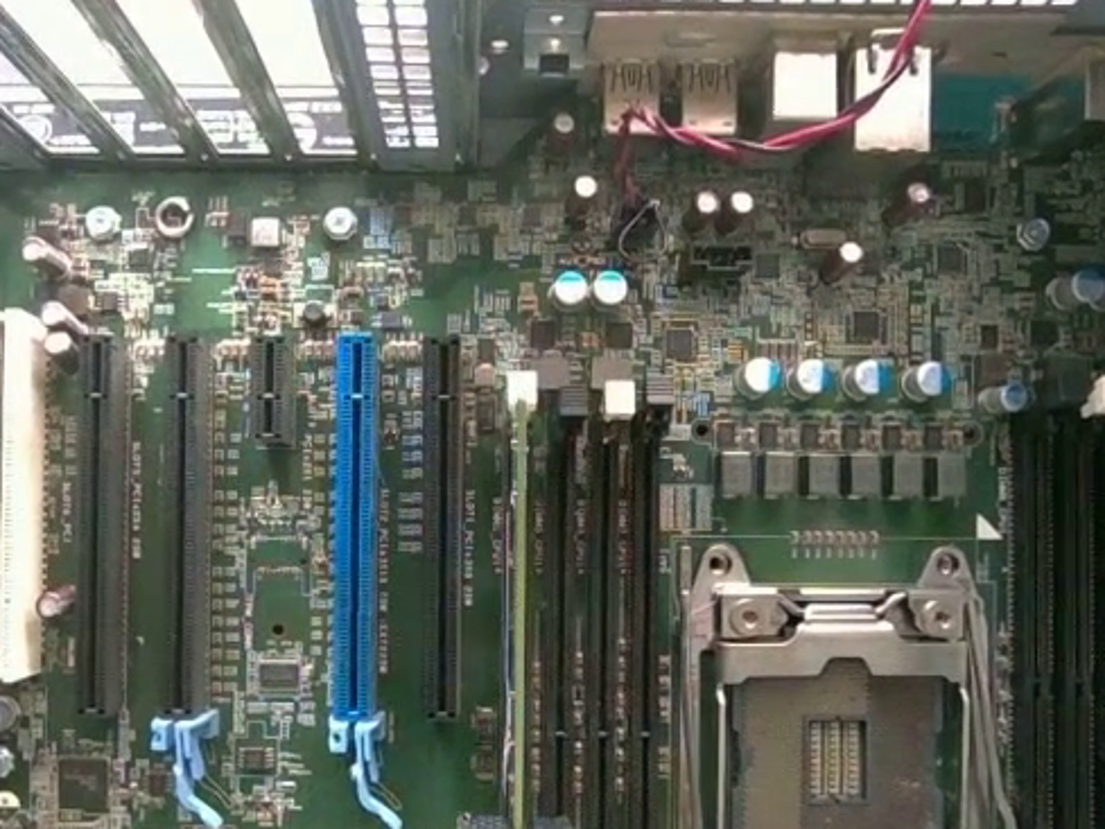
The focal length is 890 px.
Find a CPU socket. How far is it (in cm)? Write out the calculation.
Pixel: (839, 708)
Endpoints: (681, 757), (993, 757)
Size in pixels = 993 - 681 = 312 px
True size ≈ 7.8 cm
Depth = focal length × true size / size in pixels = 890 × 7.8 / 312 = 22.2 cm
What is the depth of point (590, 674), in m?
0.217
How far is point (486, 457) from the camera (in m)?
0.220
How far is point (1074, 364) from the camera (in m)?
0.220
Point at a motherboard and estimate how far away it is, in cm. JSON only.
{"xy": [688, 516], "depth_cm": 22.0}
